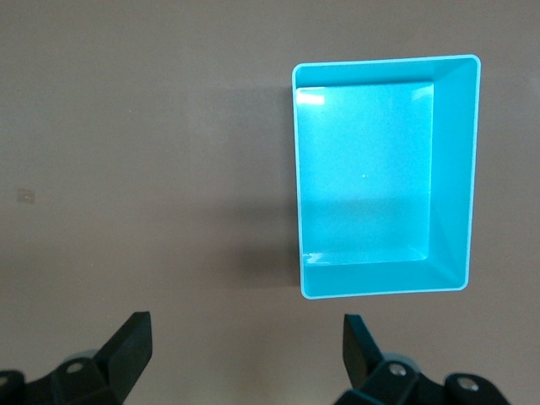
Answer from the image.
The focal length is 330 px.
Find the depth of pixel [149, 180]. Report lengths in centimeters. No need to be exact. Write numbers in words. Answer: fifty-four centimetres
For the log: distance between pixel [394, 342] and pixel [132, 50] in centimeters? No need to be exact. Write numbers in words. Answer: sixty-six centimetres
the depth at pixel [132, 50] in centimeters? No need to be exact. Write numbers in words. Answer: fifty centimetres
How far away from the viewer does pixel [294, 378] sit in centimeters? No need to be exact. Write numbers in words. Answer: sixty centimetres
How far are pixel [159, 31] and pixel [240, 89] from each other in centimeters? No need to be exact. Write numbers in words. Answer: fifteen centimetres
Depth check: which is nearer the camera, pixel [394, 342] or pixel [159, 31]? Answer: pixel [159, 31]
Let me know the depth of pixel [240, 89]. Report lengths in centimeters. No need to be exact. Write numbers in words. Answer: fifty-one centimetres
